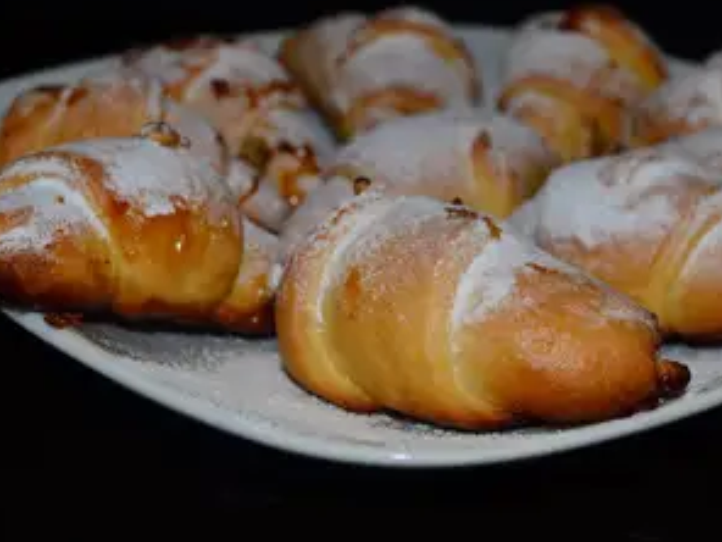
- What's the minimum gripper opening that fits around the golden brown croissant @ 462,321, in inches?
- Probably around 1.9 in.
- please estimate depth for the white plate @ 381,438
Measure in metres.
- Maybe 0.531 m.
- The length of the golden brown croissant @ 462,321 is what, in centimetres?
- I make the golden brown croissant @ 462,321 about 9.4 cm.
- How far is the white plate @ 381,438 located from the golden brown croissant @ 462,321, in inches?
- The distance is about 1.3 in.
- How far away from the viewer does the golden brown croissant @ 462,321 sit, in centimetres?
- Estimated at 54.0 cm.
